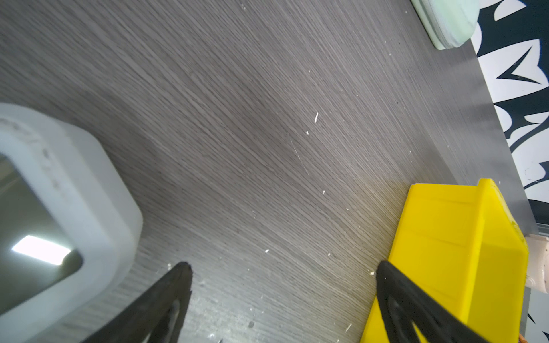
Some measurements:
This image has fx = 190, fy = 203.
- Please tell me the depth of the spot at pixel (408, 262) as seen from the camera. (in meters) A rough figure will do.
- 0.21m
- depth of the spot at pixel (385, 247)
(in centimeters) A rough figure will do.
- 23cm
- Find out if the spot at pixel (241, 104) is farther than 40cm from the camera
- No
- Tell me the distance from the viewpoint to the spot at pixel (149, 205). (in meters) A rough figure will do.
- 0.12m
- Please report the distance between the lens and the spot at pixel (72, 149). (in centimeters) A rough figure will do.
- 7cm
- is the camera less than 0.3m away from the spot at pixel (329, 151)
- Yes
